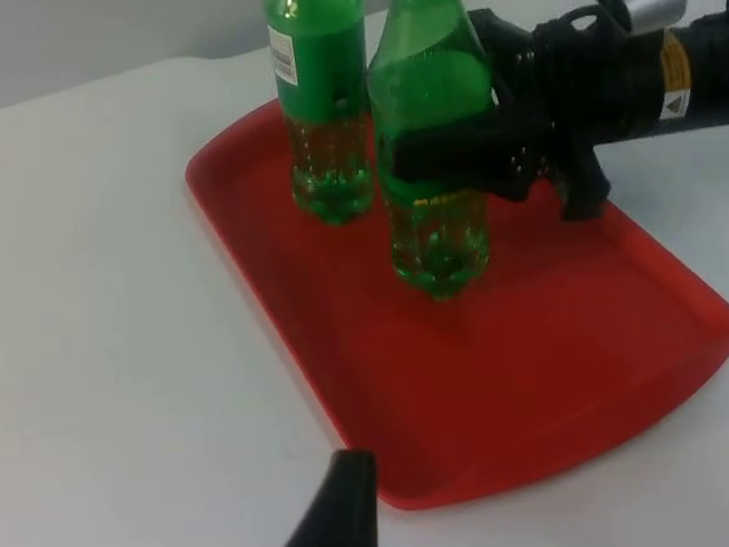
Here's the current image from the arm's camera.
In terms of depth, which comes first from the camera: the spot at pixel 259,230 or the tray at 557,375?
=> The tray at 557,375.
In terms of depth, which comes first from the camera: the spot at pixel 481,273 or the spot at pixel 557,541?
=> The spot at pixel 557,541.
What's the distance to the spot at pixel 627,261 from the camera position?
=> ~21.8 inches.
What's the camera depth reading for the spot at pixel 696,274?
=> ~20.8 inches.
